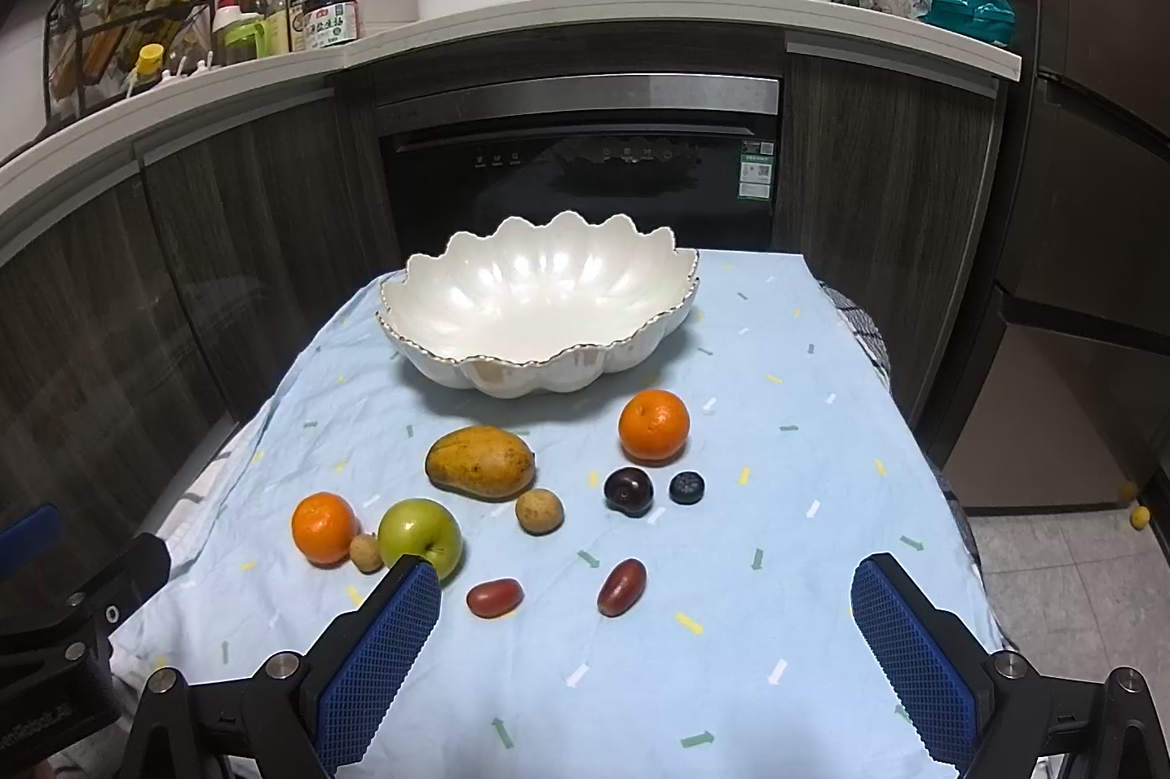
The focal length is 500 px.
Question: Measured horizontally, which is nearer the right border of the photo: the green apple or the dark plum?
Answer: the dark plum

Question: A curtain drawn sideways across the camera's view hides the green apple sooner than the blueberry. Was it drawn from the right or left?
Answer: left

